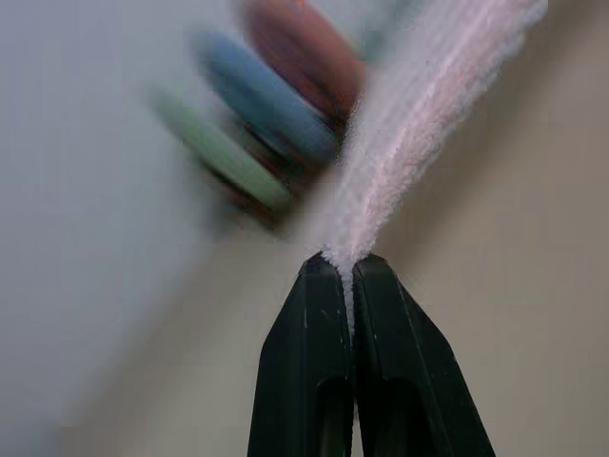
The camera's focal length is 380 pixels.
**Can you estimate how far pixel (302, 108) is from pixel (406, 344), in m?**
0.36 metres

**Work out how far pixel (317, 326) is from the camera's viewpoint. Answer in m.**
0.07 metres

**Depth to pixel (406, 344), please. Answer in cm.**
6 centimetres

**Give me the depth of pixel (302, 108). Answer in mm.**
395 millimetres

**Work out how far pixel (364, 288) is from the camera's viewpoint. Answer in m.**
0.08 metres

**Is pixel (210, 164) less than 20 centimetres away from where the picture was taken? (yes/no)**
No

